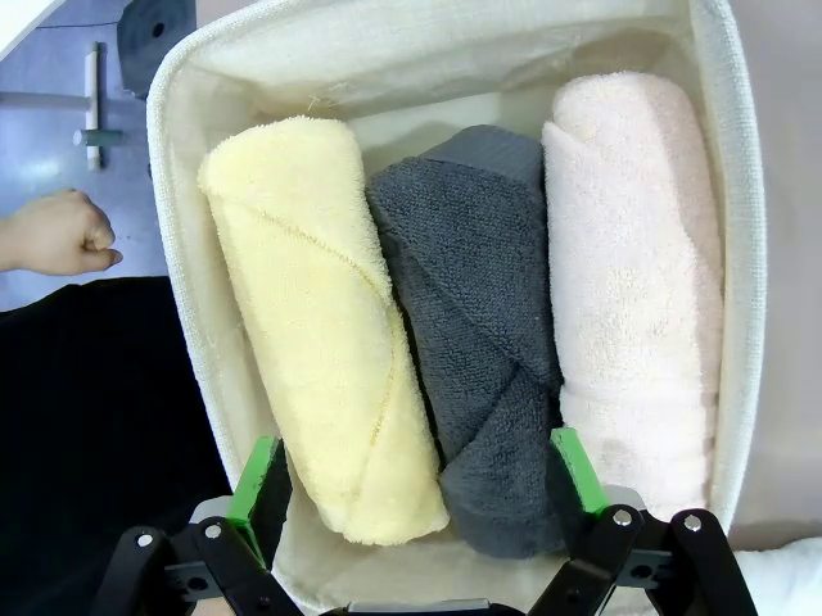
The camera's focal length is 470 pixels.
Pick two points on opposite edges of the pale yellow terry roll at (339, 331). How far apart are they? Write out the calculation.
Actual size ≈ 6.4 cm
Edges: (256, 357), (397, 313)
Size in pixels = √((397 − 256)² + (357 − 313)²) = 148 px
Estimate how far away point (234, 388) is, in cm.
19.8
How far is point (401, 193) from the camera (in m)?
0.19
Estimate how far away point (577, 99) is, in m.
0.15
